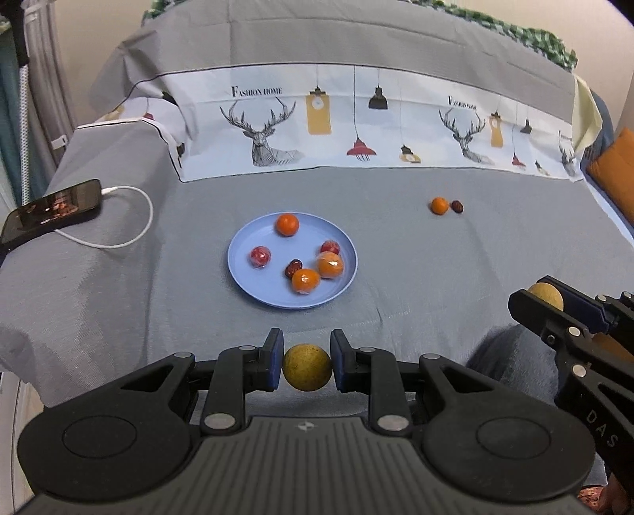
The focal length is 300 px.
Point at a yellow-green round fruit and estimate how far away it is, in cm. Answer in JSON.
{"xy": [307, 367], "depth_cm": 12.4}
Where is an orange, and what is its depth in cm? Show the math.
Pixel: (307, 279)
Opposite edges: (294, 290), (314, 271)
Span in the image = sqrt((314 - 294)^2 + (290 - 271)^2) = 28 px
Actual span ≈ 3.9 cm
Distance = focal length * actual span / span in the image = 300 * 3.9 / 28 = 41.8 cm
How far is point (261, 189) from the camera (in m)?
0.59
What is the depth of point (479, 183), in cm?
66.9
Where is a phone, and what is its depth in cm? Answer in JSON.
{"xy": [75, 204], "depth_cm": 27.6}
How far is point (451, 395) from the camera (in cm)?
6.7
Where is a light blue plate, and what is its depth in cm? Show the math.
Pixel: (267, 285)
Opposite edges: (228, 261), (357, 261)
Span in the image = 357 - 228 = 129 px
Actual span ≈ 19.6 cm
Distance = focal length * actual span / span in the image = 300 * 19.6 / 129 = 45.6 cm
